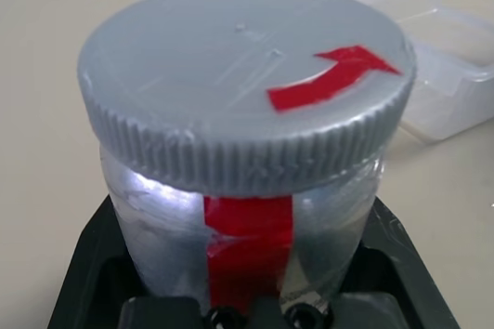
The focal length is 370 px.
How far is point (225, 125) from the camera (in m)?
0.049
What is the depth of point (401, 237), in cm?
8.0
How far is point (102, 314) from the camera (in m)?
0.075
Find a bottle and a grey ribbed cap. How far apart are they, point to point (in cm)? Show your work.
Bottle: at (246, 103), depth: about 5.2 cm
Grey ribbed cap: at (187, 73), depth: about 5.8 cm
Difference in the image plane: about 1.0 cm
Depth difference = 5.8 - 5.2 = 0.6 cm
Distance = sqrt(difference in the image plane^2 + depth difference^2) = sqrt(1.0^2 + 0.6^2) = 1.2 cm
